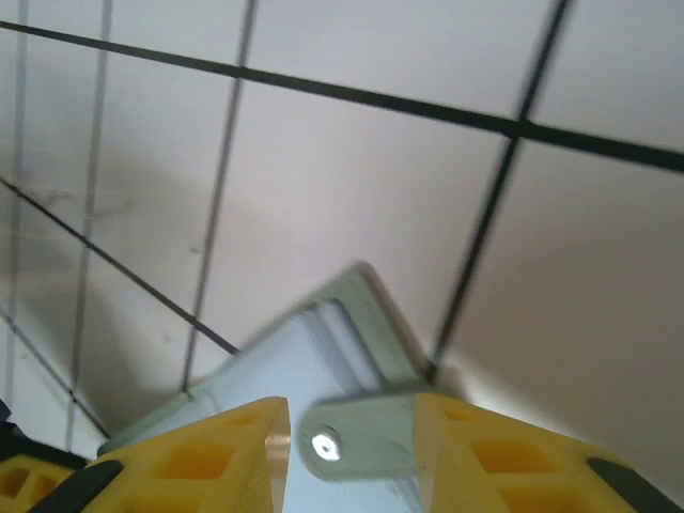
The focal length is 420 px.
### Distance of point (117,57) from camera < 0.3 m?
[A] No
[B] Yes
B

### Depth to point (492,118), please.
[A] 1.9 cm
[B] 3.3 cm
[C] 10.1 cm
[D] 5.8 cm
C

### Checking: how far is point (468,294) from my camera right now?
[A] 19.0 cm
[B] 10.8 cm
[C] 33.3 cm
B

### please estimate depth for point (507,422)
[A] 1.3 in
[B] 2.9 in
B

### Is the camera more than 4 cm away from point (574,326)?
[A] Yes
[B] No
A

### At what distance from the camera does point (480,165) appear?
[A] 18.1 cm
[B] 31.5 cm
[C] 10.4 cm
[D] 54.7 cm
C

